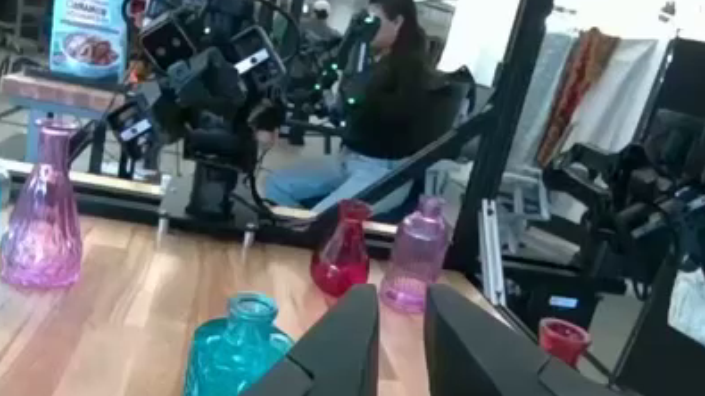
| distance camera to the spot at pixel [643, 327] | 2.730m |
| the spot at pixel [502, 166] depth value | 0.805m |
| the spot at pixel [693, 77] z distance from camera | 3.214m |
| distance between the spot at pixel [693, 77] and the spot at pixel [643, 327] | 1.472m |
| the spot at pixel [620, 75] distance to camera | 4.891m |
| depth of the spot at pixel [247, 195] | 0.786m |
